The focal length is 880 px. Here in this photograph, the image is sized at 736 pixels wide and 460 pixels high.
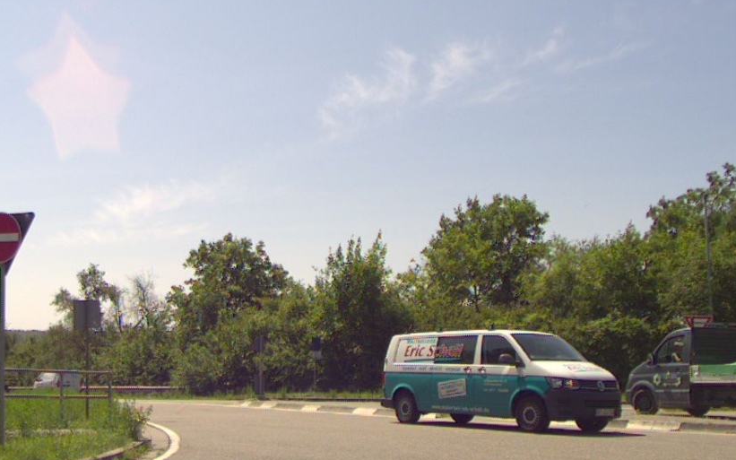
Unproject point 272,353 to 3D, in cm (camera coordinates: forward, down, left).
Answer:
(4479, 602, 490)

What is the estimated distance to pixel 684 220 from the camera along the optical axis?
159 feet

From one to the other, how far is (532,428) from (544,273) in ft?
93.5

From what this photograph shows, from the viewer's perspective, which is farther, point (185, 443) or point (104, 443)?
point (185, 443)

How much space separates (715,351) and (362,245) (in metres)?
21.2

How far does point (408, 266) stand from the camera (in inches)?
1824

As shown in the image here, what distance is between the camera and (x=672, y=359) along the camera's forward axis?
2472cm

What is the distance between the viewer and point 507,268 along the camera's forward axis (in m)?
48.3

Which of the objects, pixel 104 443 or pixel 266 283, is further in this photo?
pixel 266 283

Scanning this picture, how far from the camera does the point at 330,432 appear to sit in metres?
14.5

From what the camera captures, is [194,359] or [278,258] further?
[278,258]

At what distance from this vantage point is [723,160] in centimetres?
4792

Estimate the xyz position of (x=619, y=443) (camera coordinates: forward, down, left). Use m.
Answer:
(13.28, 2.96, -3.50)

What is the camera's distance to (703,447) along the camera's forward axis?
42.9 ft

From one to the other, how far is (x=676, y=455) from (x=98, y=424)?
766 centimetres

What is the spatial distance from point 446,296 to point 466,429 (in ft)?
102

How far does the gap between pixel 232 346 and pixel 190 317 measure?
873 centimetres

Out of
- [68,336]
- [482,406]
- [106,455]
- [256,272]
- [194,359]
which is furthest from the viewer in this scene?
[68,336]

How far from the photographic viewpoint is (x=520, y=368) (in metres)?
17.2

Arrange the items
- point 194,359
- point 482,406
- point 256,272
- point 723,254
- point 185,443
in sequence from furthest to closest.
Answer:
point 256,272 > point 194,359 > point 723,254 > point 482,406 > point 185,443

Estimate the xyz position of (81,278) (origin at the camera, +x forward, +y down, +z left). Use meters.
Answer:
(69.00, 3.54, 23.17)

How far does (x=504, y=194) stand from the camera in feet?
165

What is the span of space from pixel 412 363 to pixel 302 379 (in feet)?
85.2
